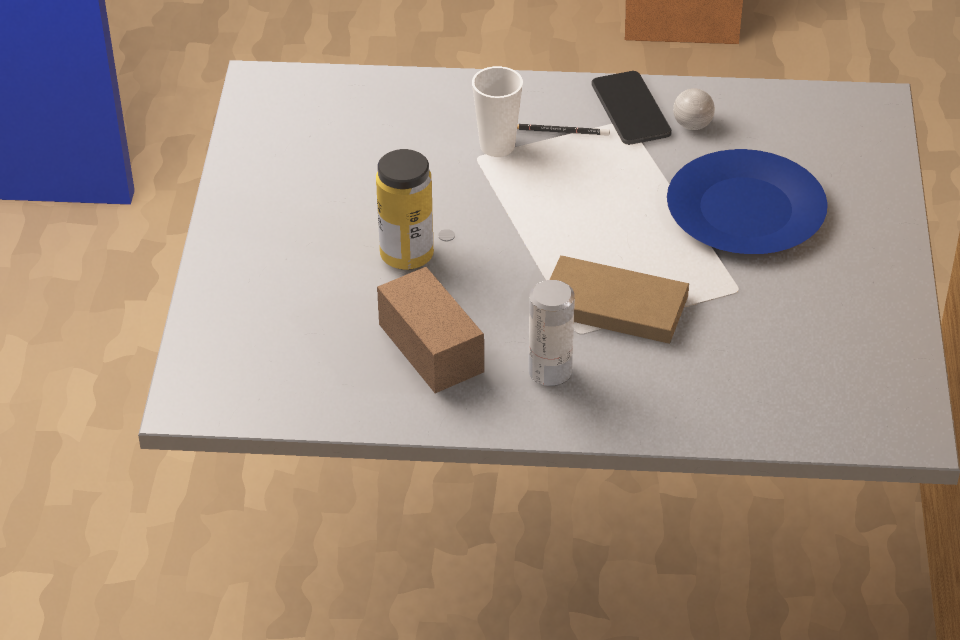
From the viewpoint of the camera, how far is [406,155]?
104.97 inches

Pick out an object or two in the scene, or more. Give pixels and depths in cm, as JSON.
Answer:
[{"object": "phone", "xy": [631, 107], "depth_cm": 295.7}, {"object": "pencil", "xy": [563, 129], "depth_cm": 292.6}]

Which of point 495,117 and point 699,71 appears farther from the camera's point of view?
point 699,71

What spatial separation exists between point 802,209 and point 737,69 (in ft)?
5.025

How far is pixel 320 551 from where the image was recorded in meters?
3.398

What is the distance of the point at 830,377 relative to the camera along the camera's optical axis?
2.596m

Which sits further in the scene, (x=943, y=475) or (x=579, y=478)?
(x=579, y=478)

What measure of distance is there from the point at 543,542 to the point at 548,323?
96.5 cm

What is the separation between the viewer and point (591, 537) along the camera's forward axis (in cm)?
341.5

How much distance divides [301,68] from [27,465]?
3.013ft

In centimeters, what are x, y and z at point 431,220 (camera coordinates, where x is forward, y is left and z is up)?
(270.6, 6.1, 12.6)

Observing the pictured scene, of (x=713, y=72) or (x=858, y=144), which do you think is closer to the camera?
(x=858, y=144)

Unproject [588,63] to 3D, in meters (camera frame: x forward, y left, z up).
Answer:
(4.304, -0.218, 0.516)

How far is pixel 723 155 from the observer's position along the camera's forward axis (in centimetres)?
287.2

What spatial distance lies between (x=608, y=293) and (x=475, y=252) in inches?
7.81

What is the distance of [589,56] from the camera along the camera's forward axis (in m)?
4.321

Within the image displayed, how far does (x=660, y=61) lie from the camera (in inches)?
169.59

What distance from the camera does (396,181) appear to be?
8.639 feet
